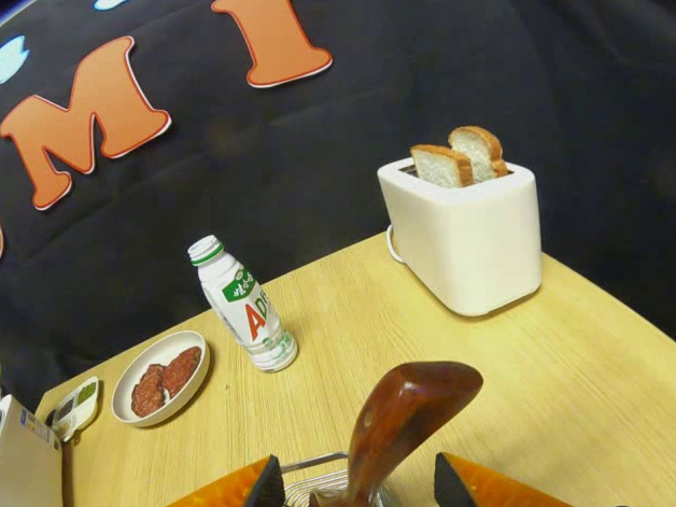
**How far from the camera would you say the spot at pixel <76, 369> is, in millimeters? Digits only.**
674

**Need to know how much deeper the spot at pixel <177, 236> is than the spot at pixel <159, 393>. Answer in millimeters. Digits only.**
217

**Find out if the spot at pixel <500, 363> is farther than 230 millimetres from the camera
True or false?**
True.

**Can you measure the spot at pixel <159, 393> to the spot at pixel <599, 132>, in millimeters? Digits only.**
984

**How much distance separates the camera from the spot at pixel <599, 132>, in millimeters? Digits only.**
542

**Where along the depth axis is the spot at pixel <520, 238>, counting from the camera, in millimeters? Digits only.**
308

**How much distance separates the camera from the spot at pixel <593, 422>, in millimeters? Digits only.**
190

**Compute the norm of the vector from the spot at pixel <593, 422> to the spot at pixel <500, 363>. Answer in millimeters. Digits only.**
117

